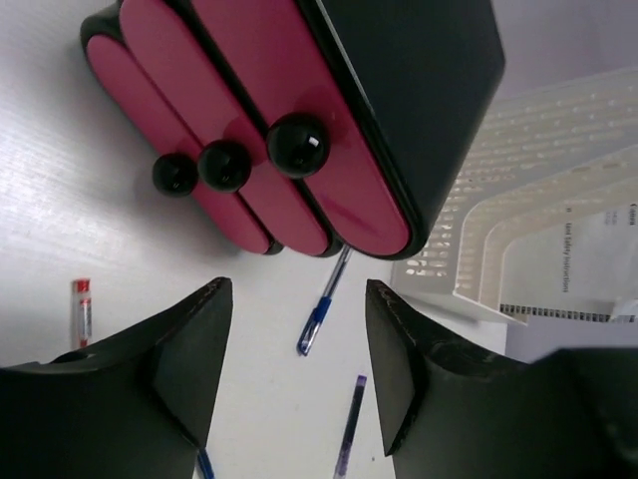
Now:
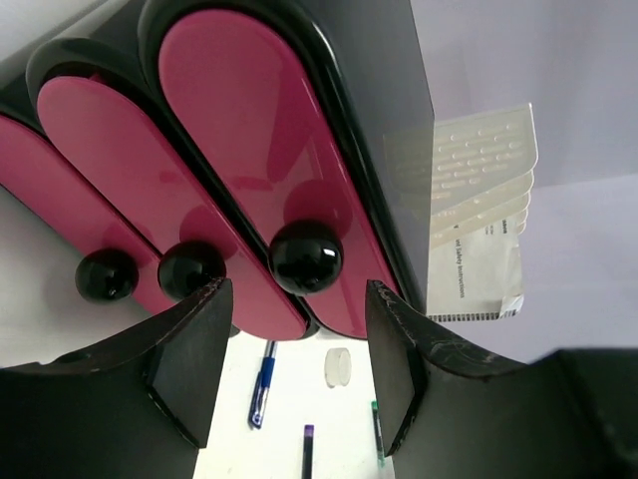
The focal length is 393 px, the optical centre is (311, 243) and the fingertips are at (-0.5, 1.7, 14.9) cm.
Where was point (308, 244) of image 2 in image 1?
[296, 130]
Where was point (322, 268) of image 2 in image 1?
[305, 152]
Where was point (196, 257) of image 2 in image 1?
[225, 151]
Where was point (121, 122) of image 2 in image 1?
[169, 29]
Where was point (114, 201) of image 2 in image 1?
[174, 104]
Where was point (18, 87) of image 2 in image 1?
[114, 9]
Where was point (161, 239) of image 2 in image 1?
[205, 137]
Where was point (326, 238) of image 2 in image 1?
[312, 127]
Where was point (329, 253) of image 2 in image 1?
[313, 141]
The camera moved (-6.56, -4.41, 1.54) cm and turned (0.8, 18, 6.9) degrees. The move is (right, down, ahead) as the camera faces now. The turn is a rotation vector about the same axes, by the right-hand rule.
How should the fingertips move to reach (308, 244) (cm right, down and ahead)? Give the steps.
Same point in image 1: (296, 130)
Lens distortion: small
Corrected for the turn = (296, 130) rotated by (-0.8, -18, -6.9) degrees = (153, 139)
Parallax in x = 153 - 308 = -155 px
Pixels from centre = 153 - 311 = -158 px
Depth = (focal length · move right - pixels from centre · move ahead) / parallax = (393 · (-6.56) - (-158) · 1.54) / (-155) = (-2578.08 - (-243.32)) / (-155) = -2334.76 / (-155) = 15.1 cm
Right of the camera = (x - centre x) · depth / focal length = (308 - 311) · 15.1 / 393 = -0.1 cm
Down from the camera = (y - centre y) · depth / focal length = (244 - 243) · 15.1 / 393 = 0.0 cm
Offset = (right, down, depth) - fingertips = (-0.1, 0.0, 15.1) - (-0.5, 1.7, 14.9) = (0.4, -1.7, 0.2) cm
Would the fingertips close on that exact spot? maybe
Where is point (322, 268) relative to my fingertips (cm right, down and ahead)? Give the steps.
Same point in image 1: (305, 152)
Lens distortion: small
Corrected for the turn = (305, 152) rotated by (-0.8, -18, -6.9) degrees = (166, 162)
Parallax in x = 166 - 322 = -156 px
Pixels from centre = 166 - 311 = -145 px
Depth = (focal length · move right - pixels from centre · move ahead) / parallax = (393 · (-6.56) - (-145) · 1.54) / (-156) = (-2578.08 - (-223.3)) / (-156) = -2354.78 / (-156) = 15.1 cm
Right of the camera = (x - centre x) · depth / focal length = (322 - 311) · 15.1 / 393 = 0.4 cm
Down from the camera = (y - centre y) · depth / focal length = (268 - 243) · 15.1 / 393 = 1.0 cm
Offset = (right, down, depth) - fingertips = (0.4, 1.0, 15.1) - (-0.5, 1.7, 14.9) = (0.9, -0.7, 0.2) cm
Would the fingertips close on that exact spot? maybe
